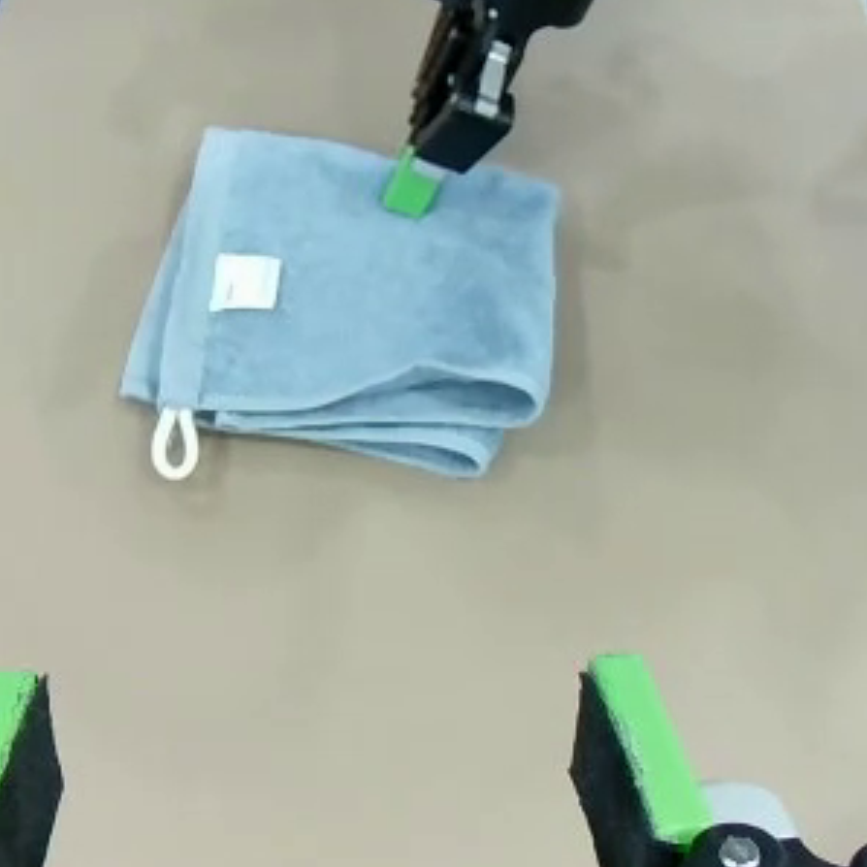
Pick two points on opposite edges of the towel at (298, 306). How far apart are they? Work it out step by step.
True span: about 19.4 cm
Edge pixels: (150, 299), (551, 318)
Apparent span = sqrt((551 - 150)^2 + (318 - 299)^2) = 401 px
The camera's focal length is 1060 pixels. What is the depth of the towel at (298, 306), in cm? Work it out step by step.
Depth = focal length * true span / apparent span = 1060 * 19.4 / 401 = 51.3 cm
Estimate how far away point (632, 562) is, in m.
0.462
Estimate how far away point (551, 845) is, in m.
0.402
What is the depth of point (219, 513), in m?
0.465
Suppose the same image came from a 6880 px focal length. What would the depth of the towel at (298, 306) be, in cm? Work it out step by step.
Depth = focal length * true span / apparent span = 6880 * 19.4 / 401 = 332.8 cm
